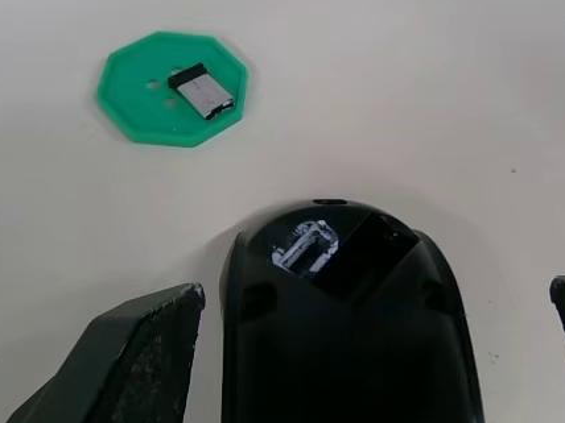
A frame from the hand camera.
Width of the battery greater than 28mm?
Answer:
no
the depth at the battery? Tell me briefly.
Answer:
Roughly 172mm.
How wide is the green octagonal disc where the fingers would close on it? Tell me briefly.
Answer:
Around 48mm, I'd say.
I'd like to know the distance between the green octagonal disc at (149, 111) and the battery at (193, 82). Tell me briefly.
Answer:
They're about 17mm apart.
